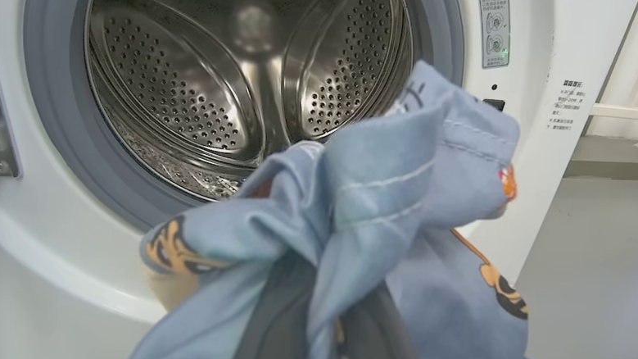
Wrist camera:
For this photo, is the spot at (585, 238) or the spot at (530, 151) closer to the camera? Tell me briefly. The spot at (530, 151) is closest.
Looking at this photo, what's the depth of the spot at (16, 101)? Report lengths in mm. Tell me briefly. 275 millimetres from the camera.
Pick the nearer of the spot at (48, 261) and the spot at (33, 57). Tell me briefly. I'd say the spot at (33, 57).
Estimate how far from the lens the spot at (84, 114) is. Report lengths in mm. Tell me briefly. About 299 millimetres from the camera.
